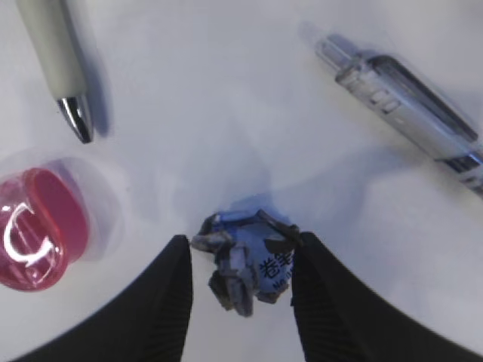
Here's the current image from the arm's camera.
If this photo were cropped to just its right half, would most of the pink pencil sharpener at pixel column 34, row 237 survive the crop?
no
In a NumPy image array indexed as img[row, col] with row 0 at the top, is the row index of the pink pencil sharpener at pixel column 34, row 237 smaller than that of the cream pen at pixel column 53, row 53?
no
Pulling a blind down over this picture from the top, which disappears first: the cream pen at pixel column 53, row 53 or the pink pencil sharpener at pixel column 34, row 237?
the cream pen
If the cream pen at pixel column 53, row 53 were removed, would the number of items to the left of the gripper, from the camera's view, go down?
yes
